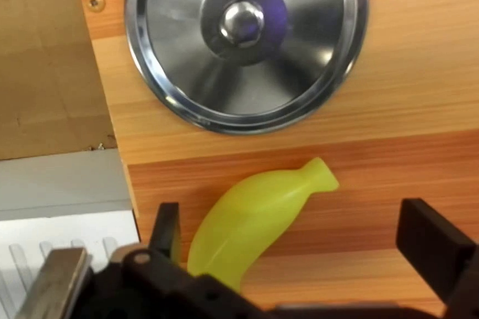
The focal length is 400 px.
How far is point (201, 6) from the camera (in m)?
0.168
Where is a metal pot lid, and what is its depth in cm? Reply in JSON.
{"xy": [245, 38], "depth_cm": 17.1}
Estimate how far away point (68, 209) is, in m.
0.222
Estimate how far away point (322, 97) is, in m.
0.177
